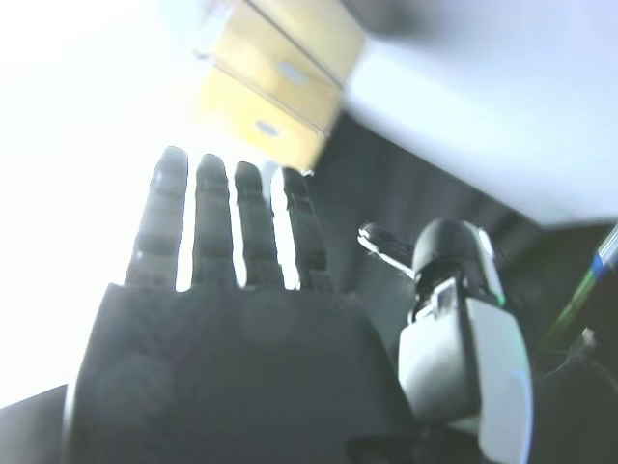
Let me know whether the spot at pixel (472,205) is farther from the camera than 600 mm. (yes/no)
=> Yes.
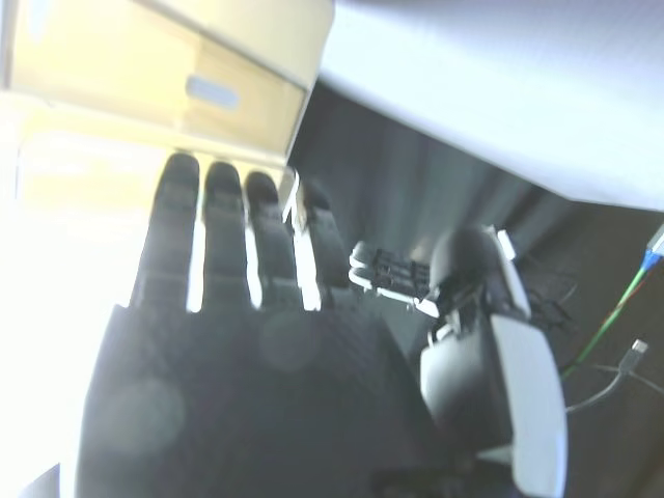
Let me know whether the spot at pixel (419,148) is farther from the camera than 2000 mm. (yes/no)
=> No.
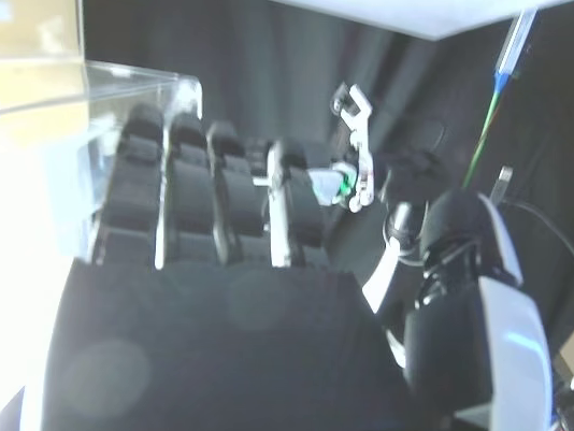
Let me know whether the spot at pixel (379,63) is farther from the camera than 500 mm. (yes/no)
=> Yes.
